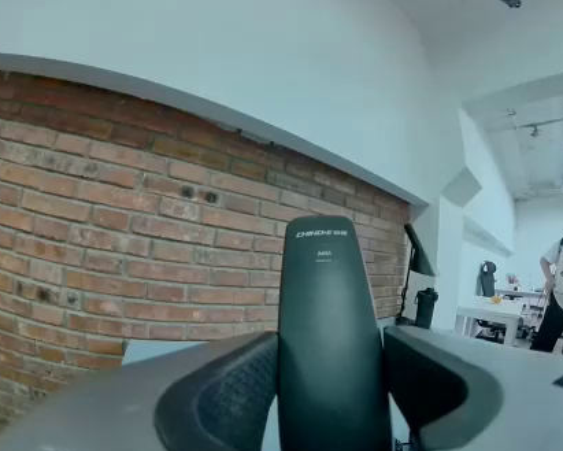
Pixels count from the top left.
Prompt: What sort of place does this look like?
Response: An indoor workspace or office

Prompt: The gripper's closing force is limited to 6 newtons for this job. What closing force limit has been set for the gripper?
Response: The closing force limit is 6 newtons.

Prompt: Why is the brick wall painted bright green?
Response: The brick wall isn't green; its bricks are reddish-brown.

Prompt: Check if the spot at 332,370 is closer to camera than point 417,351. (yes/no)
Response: no

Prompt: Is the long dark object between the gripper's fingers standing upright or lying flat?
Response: It is being held upright.

